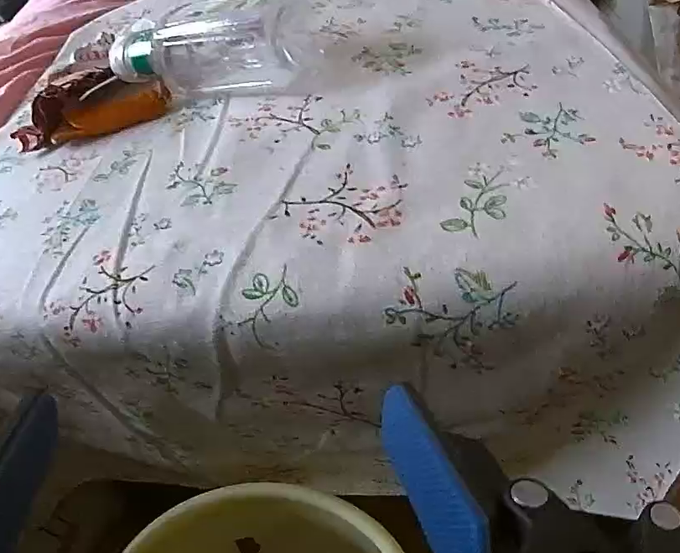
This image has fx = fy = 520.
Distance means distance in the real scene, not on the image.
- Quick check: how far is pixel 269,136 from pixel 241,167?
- 2.7 centimetres
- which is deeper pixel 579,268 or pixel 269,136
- pixel 269,136
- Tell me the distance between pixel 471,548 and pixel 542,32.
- 28.8 centimetres
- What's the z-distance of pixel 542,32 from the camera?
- 26.8 centimetres
